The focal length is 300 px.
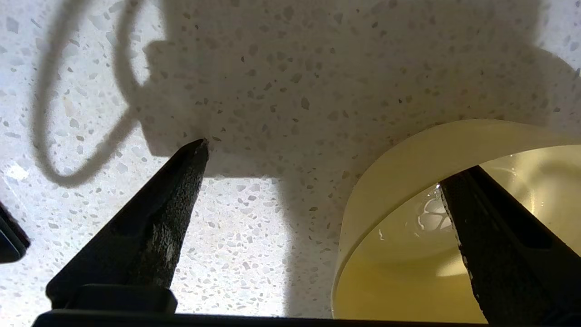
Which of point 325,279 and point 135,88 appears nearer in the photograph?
point 135,88

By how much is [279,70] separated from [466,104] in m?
0.082

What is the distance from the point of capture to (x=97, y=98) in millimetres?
120

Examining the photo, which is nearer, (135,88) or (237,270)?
(135,88)

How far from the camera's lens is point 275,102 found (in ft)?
0.406

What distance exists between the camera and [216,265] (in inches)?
6.53

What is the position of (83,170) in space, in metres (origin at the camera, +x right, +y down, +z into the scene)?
(-0.095, 0.002, 0.134)

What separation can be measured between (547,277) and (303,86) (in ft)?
0.314

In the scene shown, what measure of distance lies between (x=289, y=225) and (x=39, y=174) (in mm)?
118

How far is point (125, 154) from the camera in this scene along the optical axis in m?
0.131

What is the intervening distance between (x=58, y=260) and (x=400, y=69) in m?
0.200

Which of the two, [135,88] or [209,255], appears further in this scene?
[209,255]

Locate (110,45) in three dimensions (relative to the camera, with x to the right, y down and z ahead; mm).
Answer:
(-69, -45, 111)

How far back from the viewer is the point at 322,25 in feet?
0.368

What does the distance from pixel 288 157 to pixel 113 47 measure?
81 millimetres

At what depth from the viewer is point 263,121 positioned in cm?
12.7

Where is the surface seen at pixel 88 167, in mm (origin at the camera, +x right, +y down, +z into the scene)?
(-92, 1, 133)

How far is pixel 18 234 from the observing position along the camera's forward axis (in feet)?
0.493

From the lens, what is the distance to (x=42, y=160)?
0.131 m

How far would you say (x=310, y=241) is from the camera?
0.518 feet

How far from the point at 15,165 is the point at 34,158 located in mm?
10
